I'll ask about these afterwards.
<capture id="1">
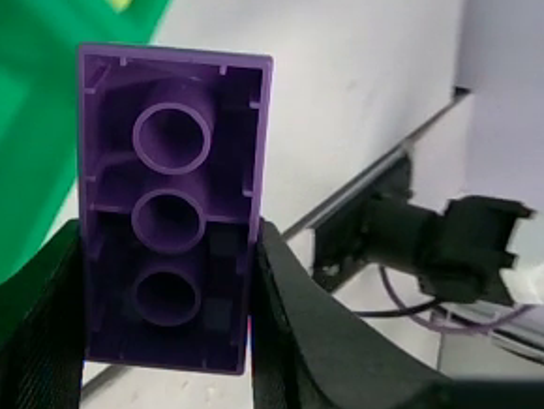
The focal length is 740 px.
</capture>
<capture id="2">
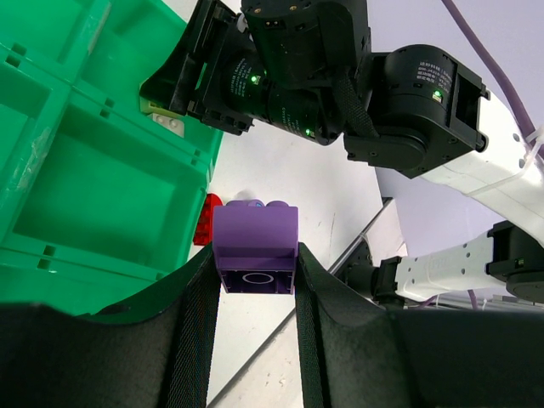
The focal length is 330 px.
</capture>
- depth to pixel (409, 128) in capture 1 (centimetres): 77.3
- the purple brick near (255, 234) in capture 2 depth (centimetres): 12.1
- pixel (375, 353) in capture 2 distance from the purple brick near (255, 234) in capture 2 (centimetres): 8.2
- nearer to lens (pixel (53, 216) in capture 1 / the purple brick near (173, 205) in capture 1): purple brick near (173, 205) in capture 1
